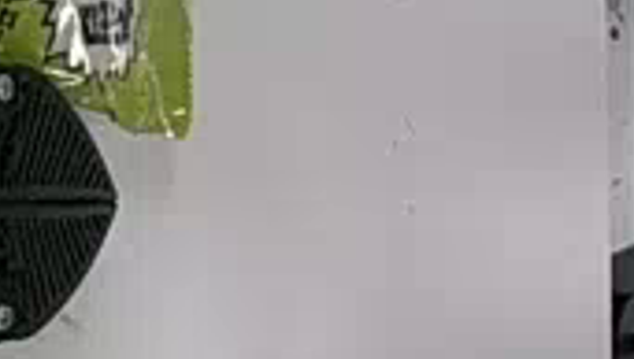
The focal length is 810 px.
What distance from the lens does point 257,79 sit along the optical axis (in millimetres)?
276

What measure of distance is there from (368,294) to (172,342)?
98 mm

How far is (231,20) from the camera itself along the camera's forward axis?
26.7 cm

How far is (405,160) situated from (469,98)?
5.8 cm

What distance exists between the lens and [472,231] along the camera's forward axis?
0.381 metres

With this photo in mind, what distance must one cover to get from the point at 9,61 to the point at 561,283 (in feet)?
1.147

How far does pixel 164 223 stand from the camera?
0.249m

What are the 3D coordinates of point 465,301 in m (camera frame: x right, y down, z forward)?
(0.070, 0.058, 0.377)

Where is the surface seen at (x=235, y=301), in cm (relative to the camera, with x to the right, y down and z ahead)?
(-2.7, 4.1, 27.0)

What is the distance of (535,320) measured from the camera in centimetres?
43.2

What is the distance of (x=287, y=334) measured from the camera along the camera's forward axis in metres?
0.289

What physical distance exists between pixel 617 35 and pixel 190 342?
242.9cm

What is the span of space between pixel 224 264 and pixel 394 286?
0.096 m

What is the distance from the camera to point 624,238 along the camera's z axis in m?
2.514

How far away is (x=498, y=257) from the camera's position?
1.312ft

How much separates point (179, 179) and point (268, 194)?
0.039m

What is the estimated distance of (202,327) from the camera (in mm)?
261

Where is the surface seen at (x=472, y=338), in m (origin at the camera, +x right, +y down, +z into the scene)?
(0.075, 0.077, 0.384)
